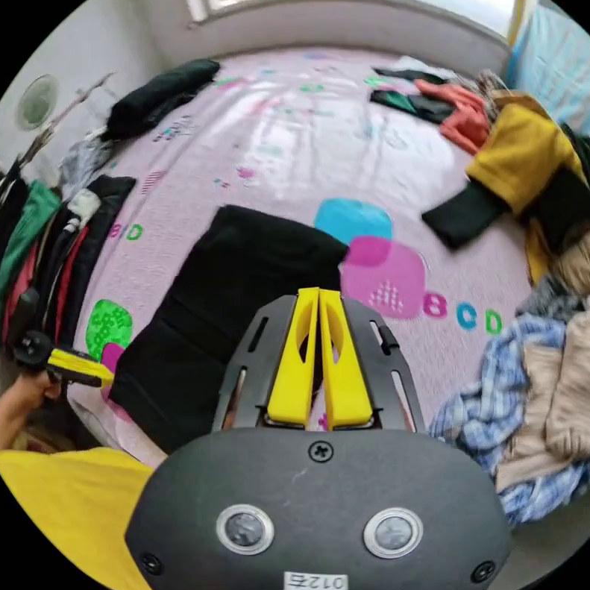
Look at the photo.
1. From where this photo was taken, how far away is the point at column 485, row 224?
Roughly 29.1 centimetres.
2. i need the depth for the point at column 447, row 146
Roughly 37.9 centimetres.
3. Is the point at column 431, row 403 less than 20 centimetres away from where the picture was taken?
Nope.
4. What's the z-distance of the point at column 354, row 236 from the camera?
Roughly 32.9 centimetres.
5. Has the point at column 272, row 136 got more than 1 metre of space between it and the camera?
Nope.
